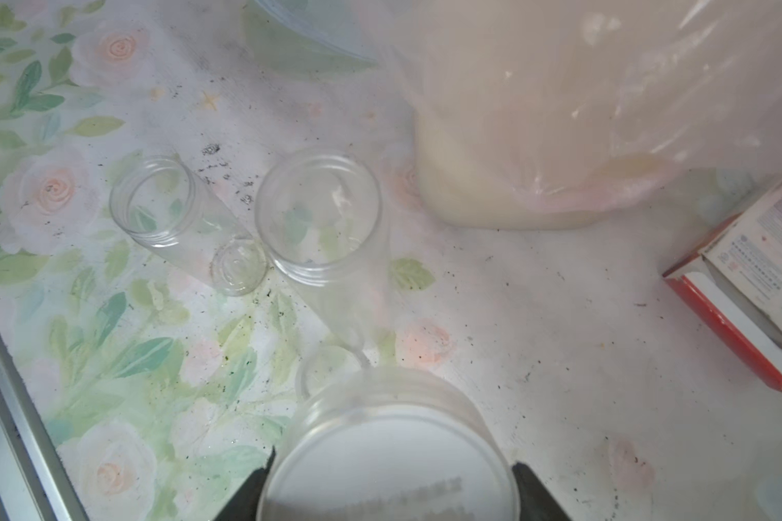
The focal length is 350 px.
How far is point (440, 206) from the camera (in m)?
0.304
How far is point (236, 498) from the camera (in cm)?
8.0
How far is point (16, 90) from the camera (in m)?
0.383
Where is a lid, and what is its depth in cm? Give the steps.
Pixel: (389, 498)
Edges: (265, 487), (516, 487)
Apparent size = 516 - 265 = 251 px
Real size ≈ 5.6 cm
Distance = focal length * real size / apparent size = 350 * 5.6 / 251 = 7.8 cm
